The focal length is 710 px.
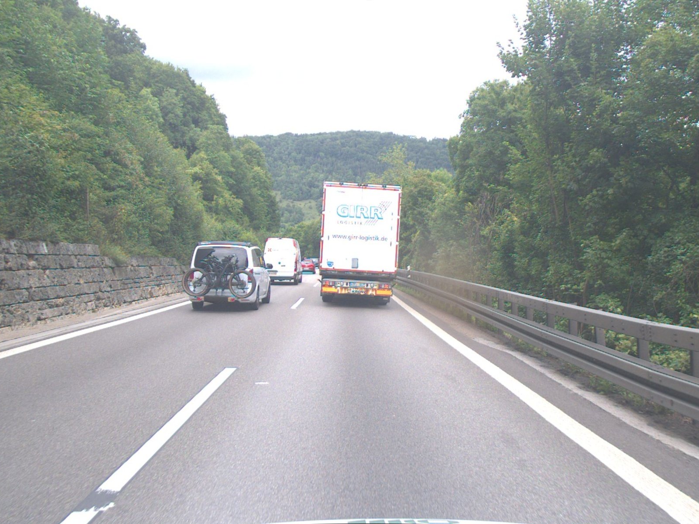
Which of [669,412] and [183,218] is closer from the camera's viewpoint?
[669,412]

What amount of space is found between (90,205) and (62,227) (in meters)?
2.54

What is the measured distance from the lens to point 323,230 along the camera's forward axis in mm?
22350

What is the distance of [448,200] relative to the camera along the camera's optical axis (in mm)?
60557

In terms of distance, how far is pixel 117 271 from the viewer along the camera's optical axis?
20521 mm

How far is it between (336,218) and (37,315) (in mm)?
10027

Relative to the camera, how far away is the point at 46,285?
15438 mm

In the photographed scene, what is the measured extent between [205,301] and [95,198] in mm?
5570

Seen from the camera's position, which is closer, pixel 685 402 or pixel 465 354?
pixel 685 402

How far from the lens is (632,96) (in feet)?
60.9

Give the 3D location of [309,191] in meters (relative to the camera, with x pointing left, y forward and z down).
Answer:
(1.27, 22.33, -2.13)

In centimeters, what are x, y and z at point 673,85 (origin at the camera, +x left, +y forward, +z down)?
(-796, 1715, -415)

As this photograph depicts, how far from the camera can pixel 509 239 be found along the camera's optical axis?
3369 cm

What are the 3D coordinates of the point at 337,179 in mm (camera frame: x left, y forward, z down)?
(390, 22307, -2479)

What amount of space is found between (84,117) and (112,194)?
102 inches

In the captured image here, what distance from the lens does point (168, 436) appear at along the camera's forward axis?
19.7 feet

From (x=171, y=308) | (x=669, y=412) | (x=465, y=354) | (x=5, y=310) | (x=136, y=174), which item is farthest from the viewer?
(x=136, y=174)

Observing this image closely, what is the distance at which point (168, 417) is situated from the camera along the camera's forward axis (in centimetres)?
671

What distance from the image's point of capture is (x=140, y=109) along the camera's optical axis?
28.5m

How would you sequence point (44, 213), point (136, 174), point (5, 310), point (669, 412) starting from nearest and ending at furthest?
point (669, 412) < point (5, 310) < point (44, 213) < point (136, 174)

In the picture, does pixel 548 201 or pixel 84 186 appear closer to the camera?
pixel 84 186

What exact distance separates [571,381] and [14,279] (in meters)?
10.7

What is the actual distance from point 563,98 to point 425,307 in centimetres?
822
